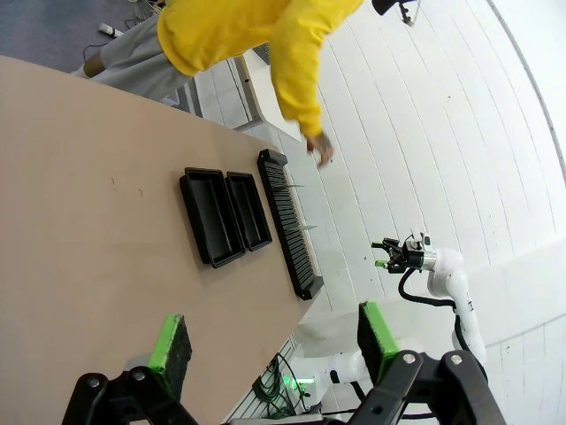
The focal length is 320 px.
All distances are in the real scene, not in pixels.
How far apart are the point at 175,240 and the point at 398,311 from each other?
183.9cm

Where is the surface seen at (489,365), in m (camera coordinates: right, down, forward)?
(1.420, 1.014, 1.695)

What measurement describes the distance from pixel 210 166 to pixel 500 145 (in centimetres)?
191.7

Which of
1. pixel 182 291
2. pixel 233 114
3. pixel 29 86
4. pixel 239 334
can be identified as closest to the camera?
pixel 29 86

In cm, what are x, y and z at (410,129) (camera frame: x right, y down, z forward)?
(84.0, -56.5, 191.8)

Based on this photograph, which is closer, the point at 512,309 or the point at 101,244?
the point at 101,244

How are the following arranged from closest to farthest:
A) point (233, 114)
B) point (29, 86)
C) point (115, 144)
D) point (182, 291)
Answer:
1. point (29, 86)
2. point (115, 144)
3. point (182, 291)
4. point (233, 114)

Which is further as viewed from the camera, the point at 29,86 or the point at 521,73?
the point at 521,73

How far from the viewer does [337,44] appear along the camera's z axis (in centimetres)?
204.0

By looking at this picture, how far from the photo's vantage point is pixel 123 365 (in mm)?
334

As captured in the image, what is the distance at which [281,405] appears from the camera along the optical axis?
3.006 feet

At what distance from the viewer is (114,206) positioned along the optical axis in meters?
0.41

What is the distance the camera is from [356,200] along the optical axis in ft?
6.74

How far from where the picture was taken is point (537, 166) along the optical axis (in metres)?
1.62

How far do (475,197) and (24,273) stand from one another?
7.102 ft

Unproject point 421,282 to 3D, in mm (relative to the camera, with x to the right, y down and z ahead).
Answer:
(911, 425, 1924)

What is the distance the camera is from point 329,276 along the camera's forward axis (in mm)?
2151

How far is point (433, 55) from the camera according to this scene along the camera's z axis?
1.81m

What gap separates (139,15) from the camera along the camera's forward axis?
6.685 ft

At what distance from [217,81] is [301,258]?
1.98 meters

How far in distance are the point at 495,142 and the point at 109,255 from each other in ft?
7.14

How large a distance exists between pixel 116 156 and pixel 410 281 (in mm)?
1941

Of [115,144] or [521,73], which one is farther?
[521,73]
